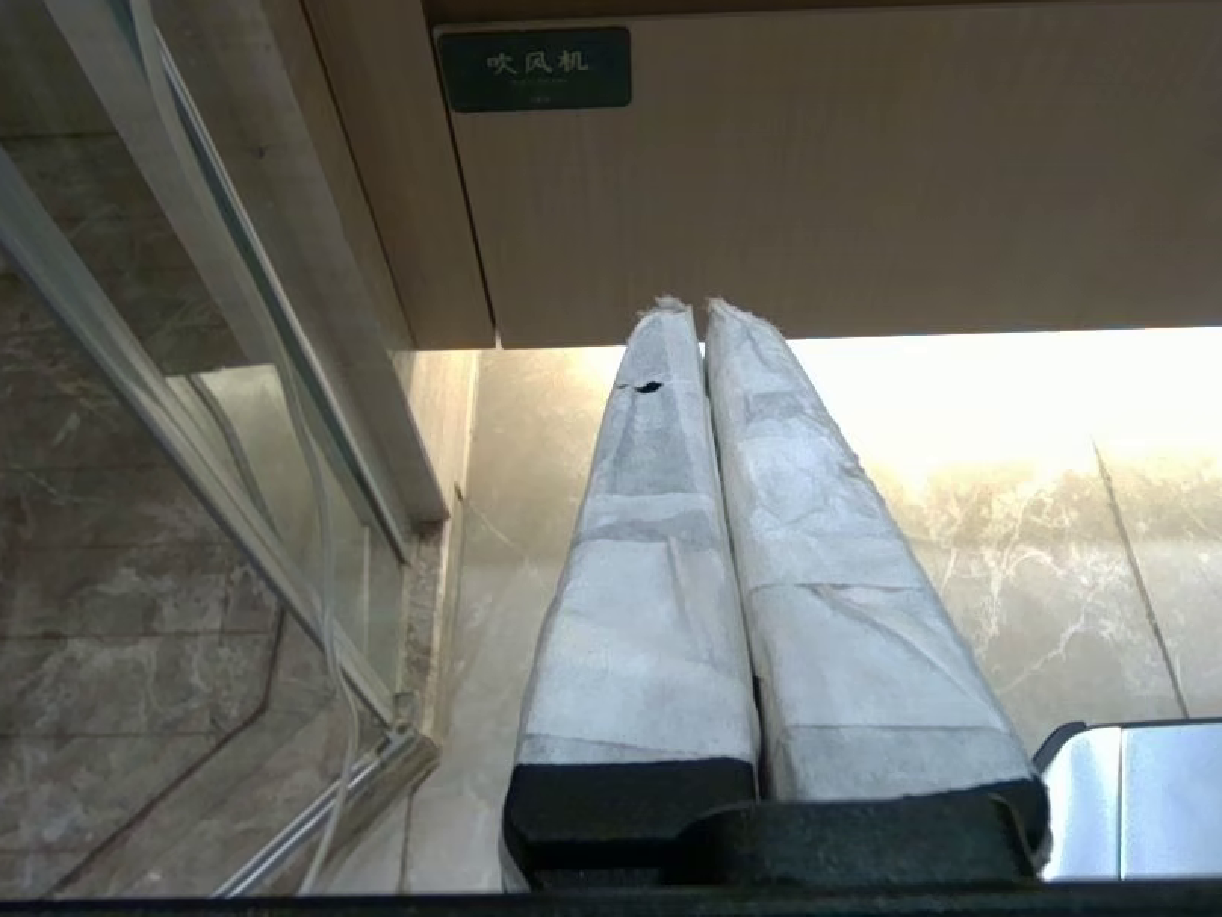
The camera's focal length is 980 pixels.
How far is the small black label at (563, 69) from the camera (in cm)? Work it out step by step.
Real size ≈ 9.8 cm
Endpoints: (443, 73), (629, 67)
Apparent size = sqrt((629 - 443)^2 + (73 - 67)^2) = 186 px
Distance from the camera = focal length * real size / apparent size = 980 * 9.8 / 186 = 51.6 cm
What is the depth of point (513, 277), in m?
0.650
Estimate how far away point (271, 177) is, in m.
0.503
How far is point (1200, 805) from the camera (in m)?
0.481
